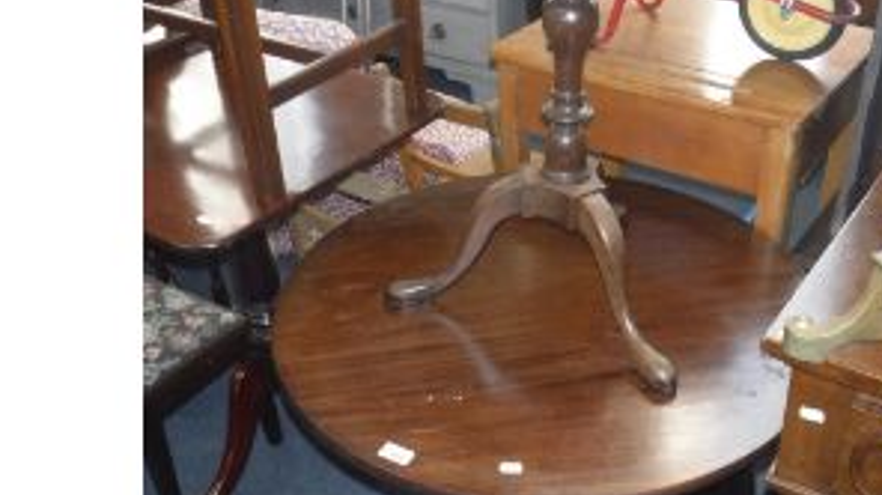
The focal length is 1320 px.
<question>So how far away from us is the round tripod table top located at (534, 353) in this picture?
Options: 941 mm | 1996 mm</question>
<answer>1996 mm</answer>
